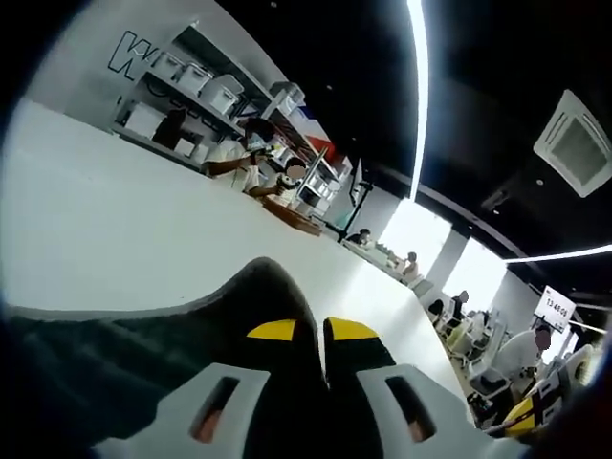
I want to know how far the surface at column 431, row 281 is from the surface at column 355, row 206. Give it in feet. ~14.1 ft.
How much greater is the camera distance to the surface at column 431, row 281 than to the surface at column 195, row 93? Give it in feet. ~11.0 ft.
Compare the surface at column 418, row 326 with the surface at column 432, row 273: which one is closer to the camera? The surface at column 418, row 326.
Looking at this photo, what's the depth of the surface at column 311, row 180? Give it in feet. ~12.2 ft.
